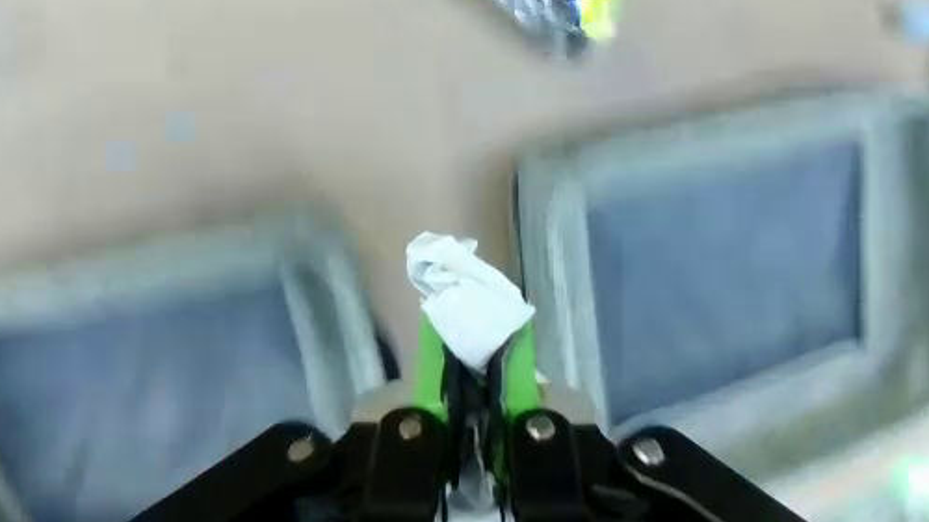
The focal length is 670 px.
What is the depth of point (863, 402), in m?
0.390
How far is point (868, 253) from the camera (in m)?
0.397
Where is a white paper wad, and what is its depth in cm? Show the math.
Location: (469, 292)
Edges: (430, 321), (490, 266)
Size in pixels = √((490 - 430)² + (321 - 266)²) = 81 px
Real size ≈ 1.7 cm
Depth = focal length × real size / size in pixels = 670 × 1.7 / 81 = 14.1 cm
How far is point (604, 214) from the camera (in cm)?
36.3
